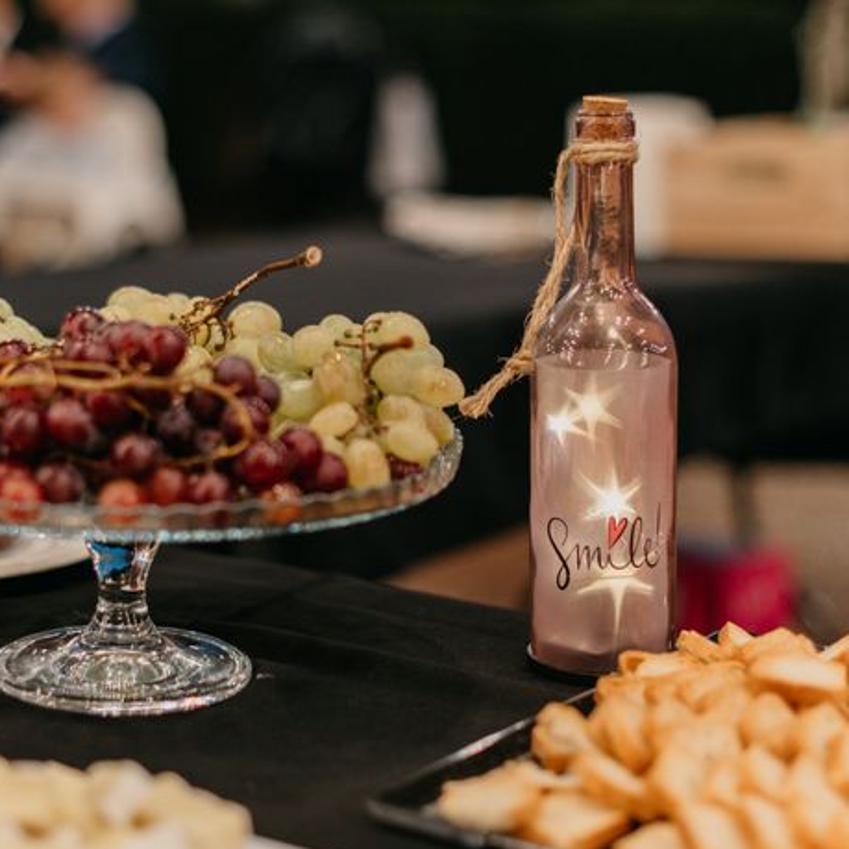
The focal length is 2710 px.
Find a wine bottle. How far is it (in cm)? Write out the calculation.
Pixel: (602, 430)
Edge pixels: (602, 97), (602, 668)
Size in pixels = 668 − 97 = 571 px
Actual size ≈ 27.3 cm
Distance from the camera = focal length × actual size / size in pixels = 2710 × 27.3 / 571 = 129.6 cm
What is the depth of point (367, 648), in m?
1.37
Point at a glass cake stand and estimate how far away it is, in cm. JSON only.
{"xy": [123, 568], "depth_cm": 133.5}
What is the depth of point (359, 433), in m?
1.27
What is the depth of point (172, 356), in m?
1.22
